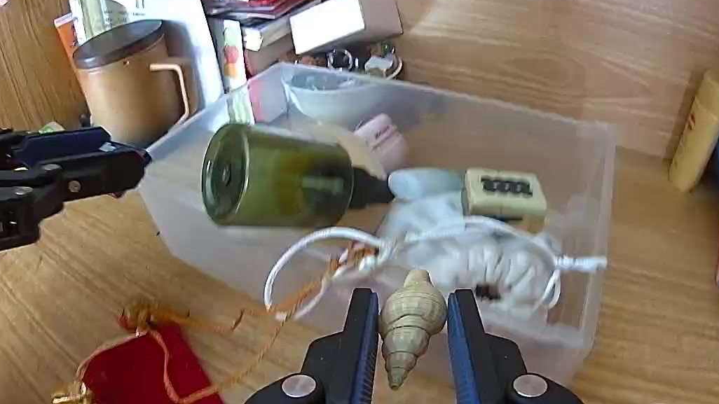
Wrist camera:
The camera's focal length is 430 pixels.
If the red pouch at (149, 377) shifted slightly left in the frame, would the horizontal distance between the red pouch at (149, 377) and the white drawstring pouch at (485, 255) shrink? no
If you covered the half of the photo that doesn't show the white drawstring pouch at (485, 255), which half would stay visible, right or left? right
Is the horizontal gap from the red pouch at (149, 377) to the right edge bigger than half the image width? yes
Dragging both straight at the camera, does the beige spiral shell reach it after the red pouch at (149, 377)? no
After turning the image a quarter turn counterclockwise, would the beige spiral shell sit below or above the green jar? above
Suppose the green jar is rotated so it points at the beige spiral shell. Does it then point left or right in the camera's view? right
